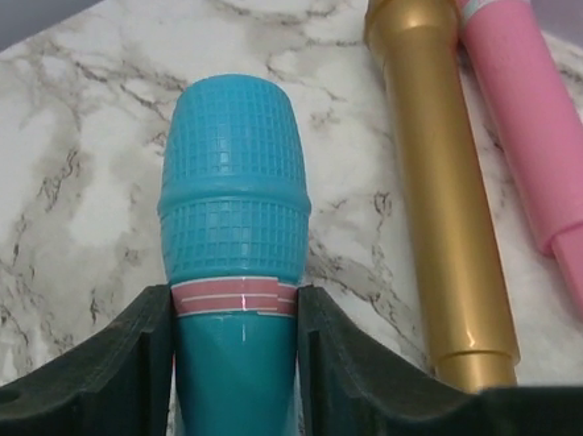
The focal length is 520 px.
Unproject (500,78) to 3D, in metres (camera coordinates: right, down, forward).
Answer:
(0.099, -0.066, 0.252)

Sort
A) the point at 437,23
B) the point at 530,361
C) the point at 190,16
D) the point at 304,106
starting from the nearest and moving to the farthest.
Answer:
the point at 530,361
the point at 437,23
the point at 304,106
the point at 190,16

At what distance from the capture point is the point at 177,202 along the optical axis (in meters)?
0.135

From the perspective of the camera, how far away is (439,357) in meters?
0.184

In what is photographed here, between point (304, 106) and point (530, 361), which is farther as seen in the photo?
point (304, 106)

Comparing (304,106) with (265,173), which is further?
(304,106)

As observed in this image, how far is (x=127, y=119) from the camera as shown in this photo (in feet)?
0.933

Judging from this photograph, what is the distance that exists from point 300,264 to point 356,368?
0.058 meters

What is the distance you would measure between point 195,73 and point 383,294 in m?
0.174

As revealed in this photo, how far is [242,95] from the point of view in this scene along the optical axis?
14.6cm

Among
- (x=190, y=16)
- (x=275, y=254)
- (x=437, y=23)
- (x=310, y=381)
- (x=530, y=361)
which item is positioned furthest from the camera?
(x=190, y=16)

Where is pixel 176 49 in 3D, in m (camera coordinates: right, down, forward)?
(-0.072, -0.104, 0.319)

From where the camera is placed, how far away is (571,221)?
0.204 m

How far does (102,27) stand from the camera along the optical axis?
33.6 cm

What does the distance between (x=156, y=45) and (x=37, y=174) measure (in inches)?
4.49

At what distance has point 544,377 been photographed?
196mm

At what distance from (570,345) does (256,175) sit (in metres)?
0.148

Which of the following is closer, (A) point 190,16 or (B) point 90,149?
(B) point 90,149

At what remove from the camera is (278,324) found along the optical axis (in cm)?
12.9

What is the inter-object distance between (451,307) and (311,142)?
0.118 meters

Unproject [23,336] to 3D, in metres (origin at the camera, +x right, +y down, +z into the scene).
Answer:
(-0.114, 0.050, 0.211)

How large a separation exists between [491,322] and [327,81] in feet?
0.553

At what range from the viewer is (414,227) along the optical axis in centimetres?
21.5
